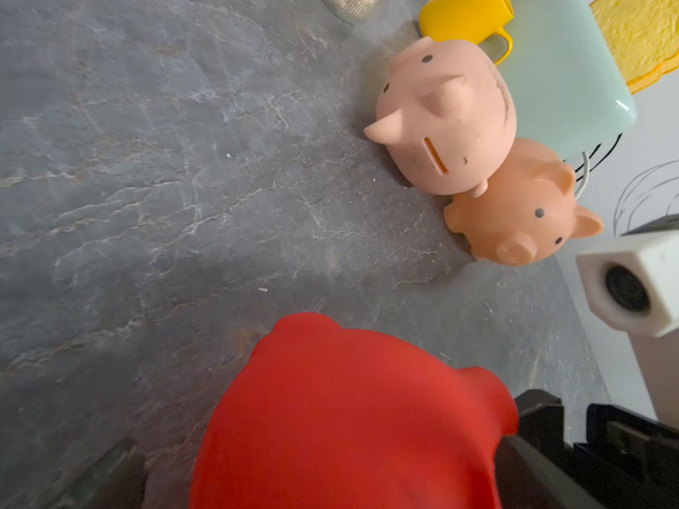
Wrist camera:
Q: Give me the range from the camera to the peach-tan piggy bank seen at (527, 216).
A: 314 mm, roughly.
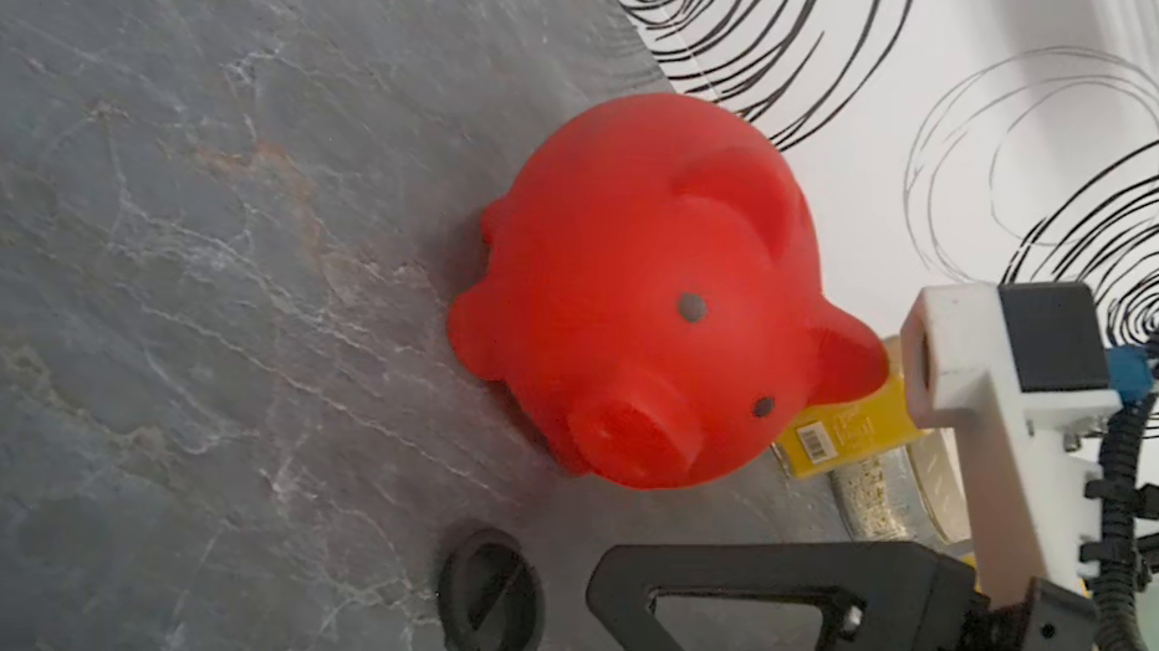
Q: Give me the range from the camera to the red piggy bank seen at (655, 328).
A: 212 mm, roughly.
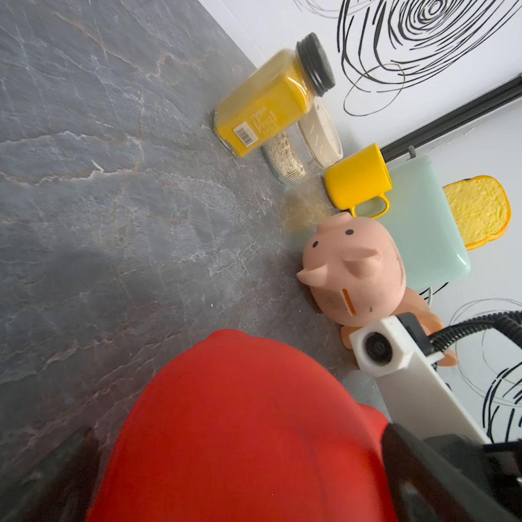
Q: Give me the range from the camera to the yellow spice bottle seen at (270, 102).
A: 248 mm, roughly.
